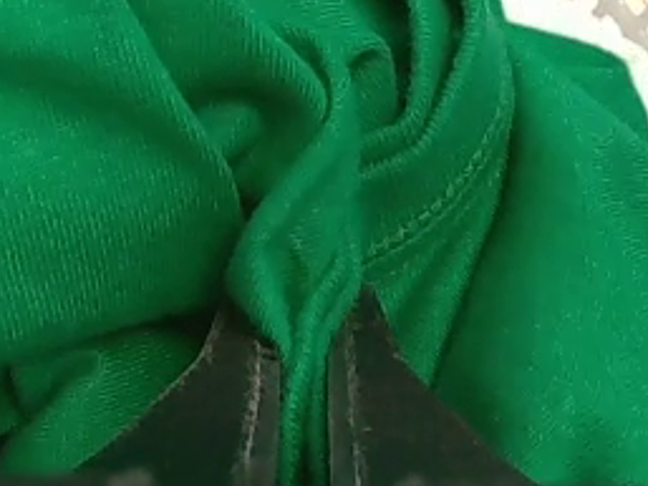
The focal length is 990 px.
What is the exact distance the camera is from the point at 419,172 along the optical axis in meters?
0.14

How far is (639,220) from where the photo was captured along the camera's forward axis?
159mm

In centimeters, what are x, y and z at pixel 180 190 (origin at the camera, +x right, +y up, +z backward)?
(-1.7, 0.6, -11.5)

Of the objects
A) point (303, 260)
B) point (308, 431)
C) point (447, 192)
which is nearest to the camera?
point (308, 431)

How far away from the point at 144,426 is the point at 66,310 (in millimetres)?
27

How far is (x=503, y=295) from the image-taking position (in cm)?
14.3

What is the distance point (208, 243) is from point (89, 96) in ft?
0.07

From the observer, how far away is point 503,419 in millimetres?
133

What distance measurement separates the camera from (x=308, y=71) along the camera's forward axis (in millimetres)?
122

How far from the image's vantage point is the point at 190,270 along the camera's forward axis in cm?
11.9

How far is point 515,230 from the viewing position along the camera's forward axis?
14.8 cm

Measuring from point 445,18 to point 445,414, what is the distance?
7.0 centimetres

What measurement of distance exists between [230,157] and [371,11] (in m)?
0.04

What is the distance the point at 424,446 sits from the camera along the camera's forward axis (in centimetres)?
8.7

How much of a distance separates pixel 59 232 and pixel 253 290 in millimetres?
23

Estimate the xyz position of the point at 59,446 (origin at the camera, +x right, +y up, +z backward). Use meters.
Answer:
(-0.031, -0.024, -0.118)

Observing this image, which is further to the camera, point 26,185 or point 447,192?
point 447,192

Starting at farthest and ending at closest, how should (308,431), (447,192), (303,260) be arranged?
1. (447,192)
2. (303,260)
3. (308,431)

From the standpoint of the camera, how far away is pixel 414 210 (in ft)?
0.45

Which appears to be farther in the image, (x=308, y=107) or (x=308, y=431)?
(x=308, y=107)

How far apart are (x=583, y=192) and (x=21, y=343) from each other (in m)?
0.08

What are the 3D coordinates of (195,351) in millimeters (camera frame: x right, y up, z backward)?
(-16, -13, -126)
